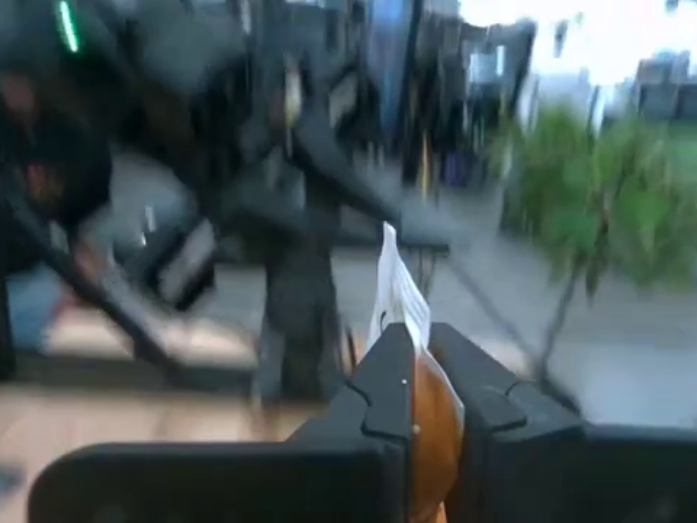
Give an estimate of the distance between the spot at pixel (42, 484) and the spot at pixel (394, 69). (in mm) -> 936mm
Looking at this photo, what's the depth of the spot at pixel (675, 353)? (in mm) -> 2993mm
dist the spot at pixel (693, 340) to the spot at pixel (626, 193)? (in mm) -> 3636mm
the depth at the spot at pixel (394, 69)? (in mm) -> 884mm
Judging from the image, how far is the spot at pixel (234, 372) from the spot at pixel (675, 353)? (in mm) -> 3341mm
